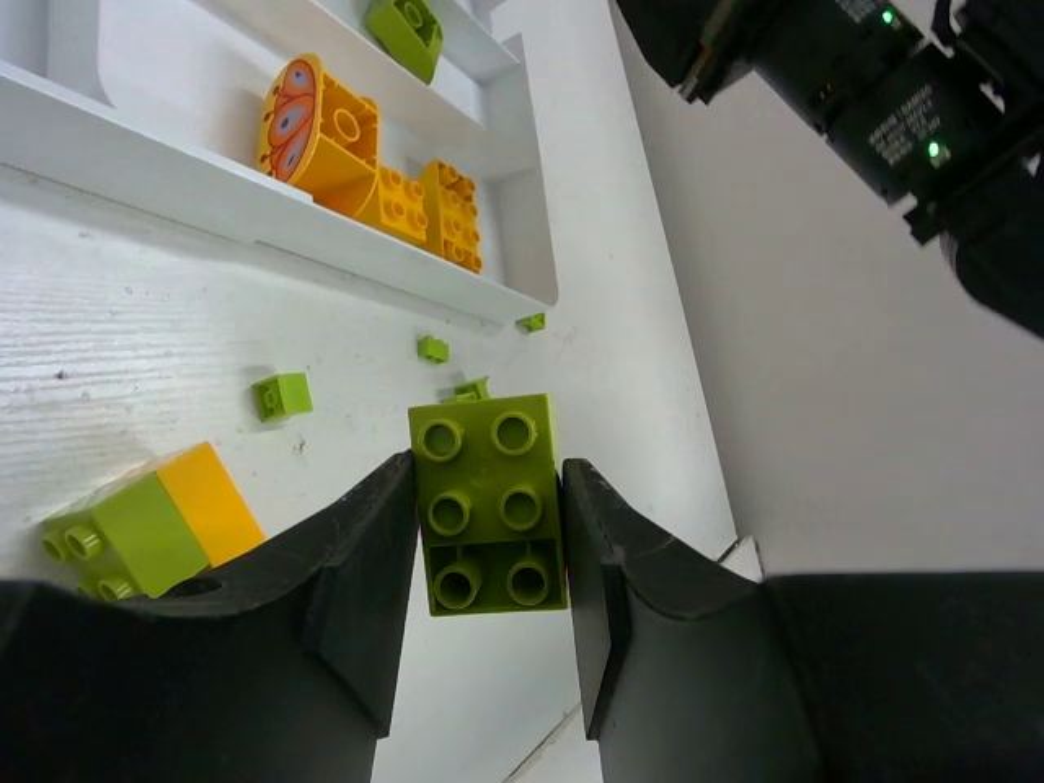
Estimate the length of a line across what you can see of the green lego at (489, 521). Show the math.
Actual size ≈ 4.7 cm
Edges: (478, 402), (498, 611)
Size in the image = √((498 − 478)² + (611 − 402)²) = 210 px
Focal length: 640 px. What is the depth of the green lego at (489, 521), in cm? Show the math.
Distance from the camera = focal length × actual size / size in the image = 640 × 4.7 / 210 = 14.3 cm
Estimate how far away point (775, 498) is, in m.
0.731
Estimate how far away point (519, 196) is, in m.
0.417
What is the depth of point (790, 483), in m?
0.722
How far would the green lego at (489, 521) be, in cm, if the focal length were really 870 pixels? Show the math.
Distance from the camera = focal length × actual size / size in the image = 870 × 4.7 / 210 = 19.5 cm
